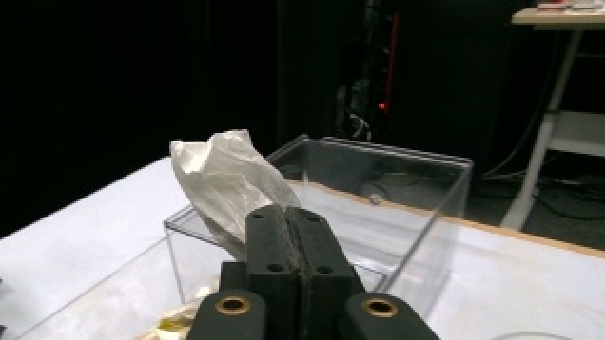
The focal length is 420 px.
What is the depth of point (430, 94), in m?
1.661
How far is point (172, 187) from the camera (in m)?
0.598
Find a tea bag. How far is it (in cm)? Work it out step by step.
Location: (227, 187)
Edges: (196, 209), (260, 156)
Size in the image = sqrt((260 - 196)**2 + (209 - 156)**2) = 83 px
True size ~ 2.7 cm
Depth = focal length * true size / size in the image = 420 * 2.7 / 83 = 13.7 cm
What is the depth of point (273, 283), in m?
0.080
